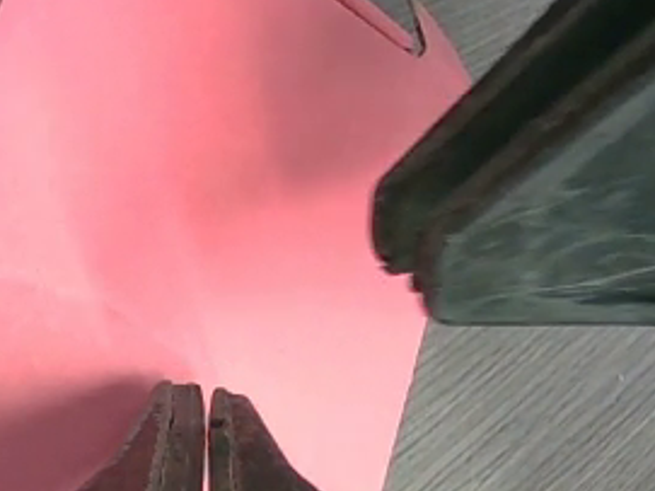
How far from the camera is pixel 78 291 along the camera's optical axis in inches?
5.52

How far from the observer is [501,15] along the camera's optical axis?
259 millimetres

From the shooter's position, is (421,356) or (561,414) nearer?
(421,356)

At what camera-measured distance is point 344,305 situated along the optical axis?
0.579 ft

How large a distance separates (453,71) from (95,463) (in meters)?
0.115

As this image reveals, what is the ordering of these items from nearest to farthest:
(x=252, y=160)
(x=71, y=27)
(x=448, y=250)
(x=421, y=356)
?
(x=448, y=250) < (x=71, y=27) < (x=252, y=160) < (x=421, y=356)

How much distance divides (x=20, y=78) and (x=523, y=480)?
178 millimetres

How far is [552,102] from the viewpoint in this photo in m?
0.137

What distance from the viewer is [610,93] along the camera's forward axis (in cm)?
11.8

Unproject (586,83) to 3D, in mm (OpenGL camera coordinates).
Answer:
(32, 20, -125)

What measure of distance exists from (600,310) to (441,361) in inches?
4.41

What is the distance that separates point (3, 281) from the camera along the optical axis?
0.132 meters

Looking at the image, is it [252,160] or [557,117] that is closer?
[557,117]

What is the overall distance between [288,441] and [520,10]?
15.0cm

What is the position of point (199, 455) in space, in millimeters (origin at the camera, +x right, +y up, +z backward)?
(-17, -28, -126)

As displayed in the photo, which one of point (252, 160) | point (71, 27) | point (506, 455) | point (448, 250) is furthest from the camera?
point (506, 455)

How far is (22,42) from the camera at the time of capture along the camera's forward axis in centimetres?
13.7

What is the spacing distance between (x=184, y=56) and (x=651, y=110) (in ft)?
0.242

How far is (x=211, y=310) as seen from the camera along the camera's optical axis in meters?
0.157

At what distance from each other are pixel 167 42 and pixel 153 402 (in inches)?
2.34

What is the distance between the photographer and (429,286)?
0.121 metres

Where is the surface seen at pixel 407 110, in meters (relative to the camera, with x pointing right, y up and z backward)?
(0.015, 0.026, -0.189)

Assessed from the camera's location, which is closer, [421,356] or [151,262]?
[151,262]
